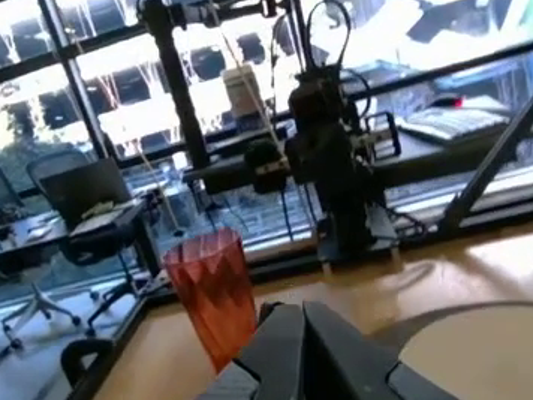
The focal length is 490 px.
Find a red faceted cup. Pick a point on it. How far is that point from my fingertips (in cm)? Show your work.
Where the fingertips would meet: at (304, 321), depth ~ 11.0 cm
Red faceted cup: at (205, 267), depth ~ 50.5 cm
Forward = object depth - fingertip depth = 50.5 - 11.0 = 39.5 cm
Right of the fingertips ~ -6.6 cm
Down from the fingertips ~ 1.3 cm
Distance = sqrt(forward**2 + right**2 + down**2) = sqrt(39.5**2 + (-6.6)**2 + 1.3**2) = 40.1 cm
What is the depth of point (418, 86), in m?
3.033
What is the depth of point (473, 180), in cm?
70.6
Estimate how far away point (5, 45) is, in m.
3.166
